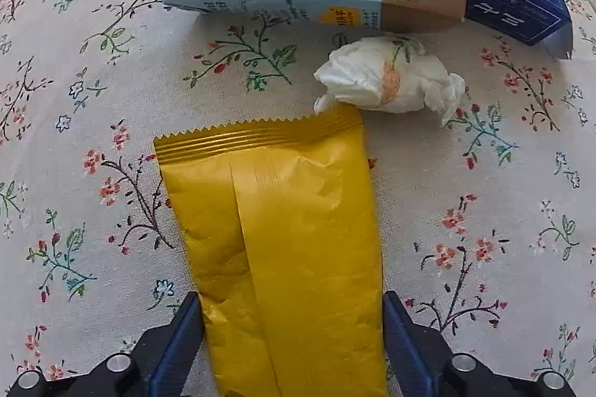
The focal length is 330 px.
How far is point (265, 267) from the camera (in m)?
0.103
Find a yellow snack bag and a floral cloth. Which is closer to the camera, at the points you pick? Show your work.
Yellow snack bag: at (271, 202), depth ≈ 10.3 cm
Floral cloth: at (523, 216), depth ≈ 12.4 cm
Compare the depths: 10.3 < 12.4
Closer to the camera: yellow snack bag
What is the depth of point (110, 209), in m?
0.122
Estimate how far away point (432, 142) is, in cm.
12.7
